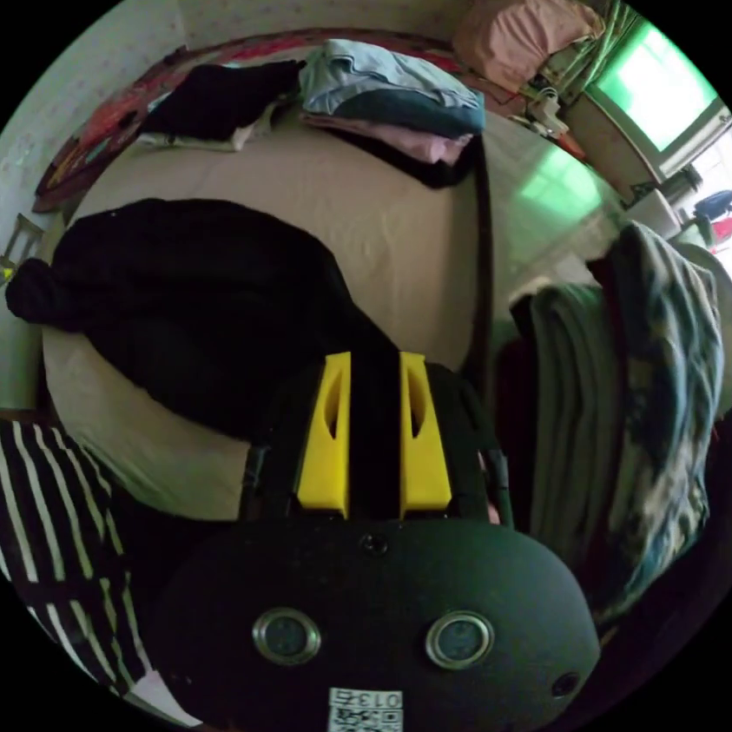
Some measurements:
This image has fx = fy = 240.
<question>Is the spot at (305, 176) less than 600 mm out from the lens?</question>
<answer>Yep.</answer>
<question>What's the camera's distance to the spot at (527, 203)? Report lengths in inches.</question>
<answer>12.1 in.</answer>
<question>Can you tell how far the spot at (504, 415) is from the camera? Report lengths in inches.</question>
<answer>9.5 in.</answer>
